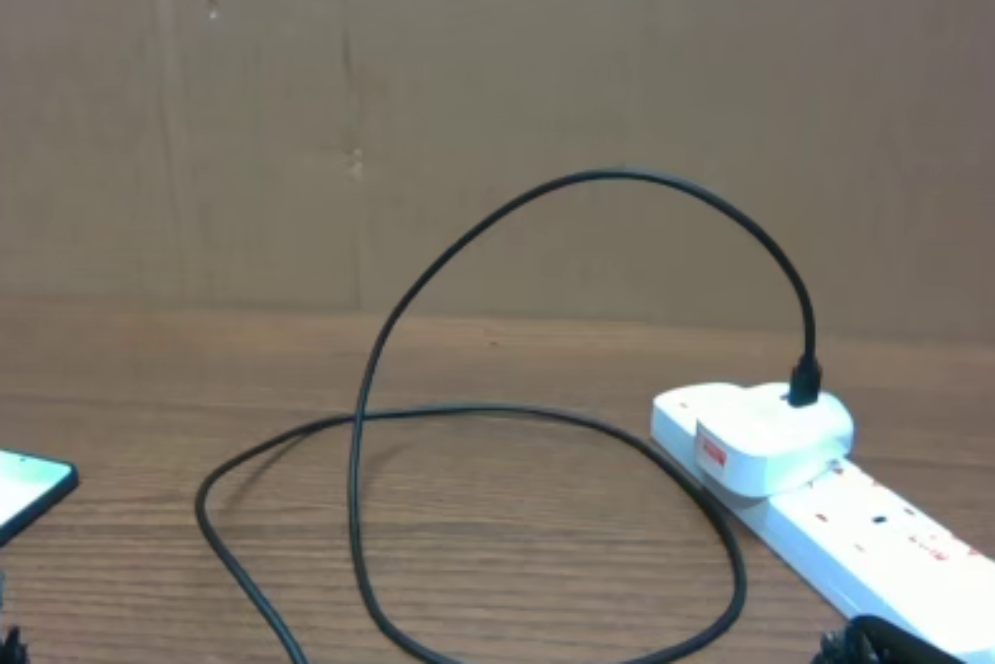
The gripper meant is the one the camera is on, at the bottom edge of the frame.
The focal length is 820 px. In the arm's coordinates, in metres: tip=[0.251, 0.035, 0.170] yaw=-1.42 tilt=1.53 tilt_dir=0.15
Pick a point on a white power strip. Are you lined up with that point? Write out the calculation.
White power strip: at (867, 548)
Spot straight below the gripper: below the picture
Offset right in the picture ≈ 0.174 m
Offset up in the picture ≈ 0.199 m
Picture right, in the arm's axes = (cos(yaw), sin(yaw)) = (cos(-1.42), sin(-1.42)) = (0.150, -0.989)
Picture up, in the arm's axes = (-sin(yaw), cos(yaw)) = (0.989, 0.150)
Move = offset right × picture right + offset up × picture up = 0.174 × (0.150, -0.989) + 0.199 × (0.989, 0.150) = (0.223, -0.142) m
Goal = tip + move = (0.251, 0.035) + (0.223, -0.142) = (0.474, -0.107) m
Distance to move = √(0.223² + (-0.142)²) = 0.264 m
Lined up (within 0.02 m)? 0.264 ≥ 0.02, so no
